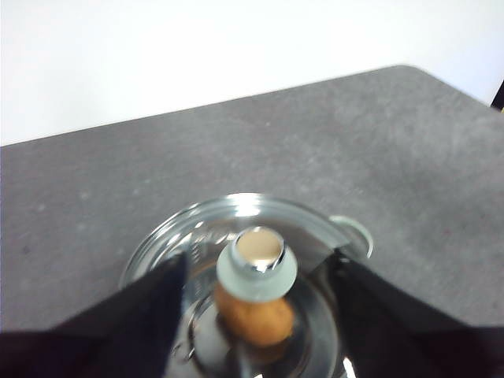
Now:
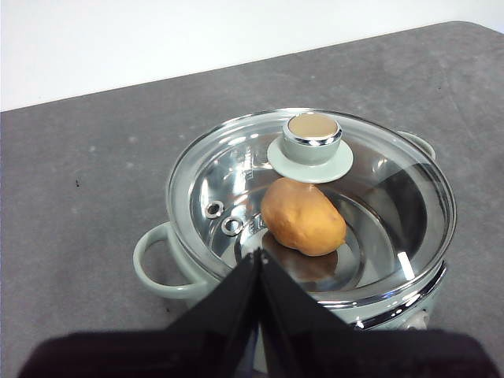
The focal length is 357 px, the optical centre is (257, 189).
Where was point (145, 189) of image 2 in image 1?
[97, 256]
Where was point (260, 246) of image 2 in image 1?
[212, 328]
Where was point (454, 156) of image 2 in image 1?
[394, 216]
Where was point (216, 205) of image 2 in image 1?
hidden
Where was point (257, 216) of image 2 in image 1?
[209, 297]
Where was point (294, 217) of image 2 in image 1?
[244, 314]
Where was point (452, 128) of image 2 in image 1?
[393, 185]
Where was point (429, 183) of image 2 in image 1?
hidden
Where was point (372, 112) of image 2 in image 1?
[323, 166]
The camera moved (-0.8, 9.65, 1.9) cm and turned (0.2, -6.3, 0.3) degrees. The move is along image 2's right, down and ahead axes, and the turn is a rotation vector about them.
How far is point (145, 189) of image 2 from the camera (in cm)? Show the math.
In image 1: (97, 256)
Lens distortion: small
Without the rotation = (97, 256) rotated by (-0.2, 6.3, -0.3) degrees = (142, 255)
Parallax in y = 255 - 189 = 66 px
Pixels from centre = 255 - 189 = 66 px
Depth = (focal length * move down - pixels from centre * move ahead) / parallax = (357 * 9.65 - 66 * 1.9) / 66 = (3445.05 - 125.4) / 66 = 3319.65 / 66 = 50.3 cm
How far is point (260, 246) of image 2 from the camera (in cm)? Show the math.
In image 1: (212, 328)
Lens distortion: small
Without the rotation = (212, 328) rotated by (-0.2, 6.3, -0.3) degrees = (252, 329)
Parallax in y = 329 - 246 = 83 px
Pixels from centre = 329 - 189 = 140 px
Depth = (focal length * move down - pixels from centre * move ahead) / parallax = (357 * 9.65 - 140 * 1.9) / 83 = (3445.05 - 266) / 83 = 3179.05 / 83 = 38.3 cm
